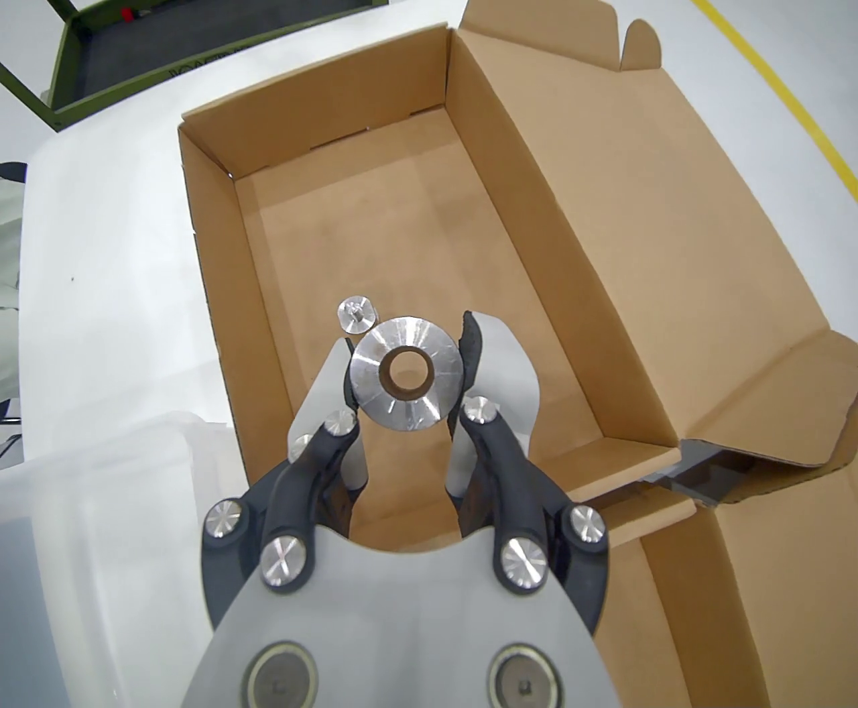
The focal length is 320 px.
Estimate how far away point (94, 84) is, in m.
0.58
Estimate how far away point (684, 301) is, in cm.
18.9
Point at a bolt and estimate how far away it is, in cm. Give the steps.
Position in the image: (358, 313)
Edge pixels: (340, 324), (372, 305)
Apparent size = √((372 - 340)² + (324 - 305)²) = 37 px
Real size ≈ 2.3 cm
Distance = focal length · real size / apparent size = 320 · 2.3 / 37 = 19.9 cm
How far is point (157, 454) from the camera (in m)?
0.24
